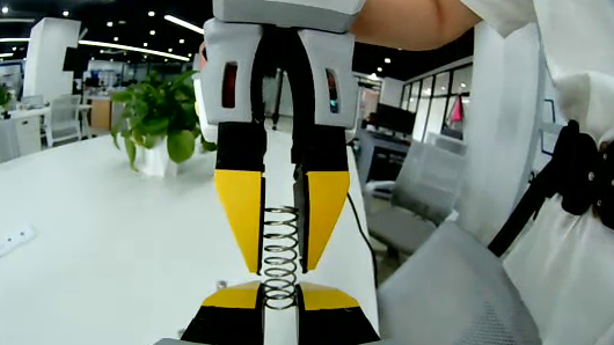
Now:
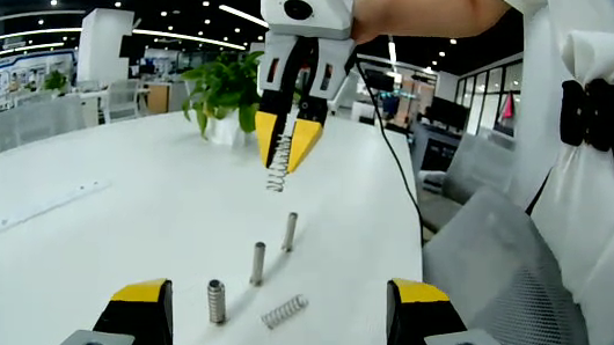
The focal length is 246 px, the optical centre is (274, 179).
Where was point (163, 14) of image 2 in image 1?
[109, 24]
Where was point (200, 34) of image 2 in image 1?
[146, 45]
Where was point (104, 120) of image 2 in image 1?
[46, 140]
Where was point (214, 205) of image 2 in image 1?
[139, 261]
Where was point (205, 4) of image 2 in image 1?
[151, 14]
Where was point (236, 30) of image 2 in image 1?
[181, 41]
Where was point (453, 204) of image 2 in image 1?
[402, 211]
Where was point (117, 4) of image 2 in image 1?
[65, 13]
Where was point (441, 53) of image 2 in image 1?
[387, 60]
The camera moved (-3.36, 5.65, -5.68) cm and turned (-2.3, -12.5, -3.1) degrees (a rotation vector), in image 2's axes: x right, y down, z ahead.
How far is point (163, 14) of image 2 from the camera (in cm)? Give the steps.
Same point in image 1: (109, 24)
Lens distortion: too large to triangulate
Depth by eye ≈ 473.5 cm
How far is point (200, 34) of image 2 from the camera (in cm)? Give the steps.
Same point in image 1: (146, 45)
Lens distortion: too large to triangulate
Depth by eye ≈ 558.9 cm
